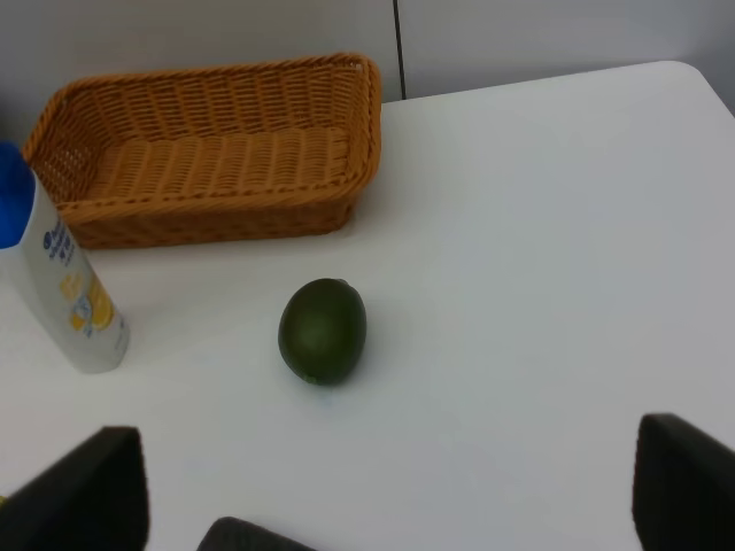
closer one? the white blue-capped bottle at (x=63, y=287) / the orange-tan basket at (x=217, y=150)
Of the white blue-capped bottle at (x=63, y=287) and the orange-tan basket at (x=217, y=150), the shallower in depth is the white blue-capped bottle.
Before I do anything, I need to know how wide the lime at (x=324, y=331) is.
The lime at (x=324, y=331) is approximately 5.5 cm in width.
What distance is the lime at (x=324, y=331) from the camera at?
The camera sees the lime at (x=324, y=331) at a depth of 43.0 cm.
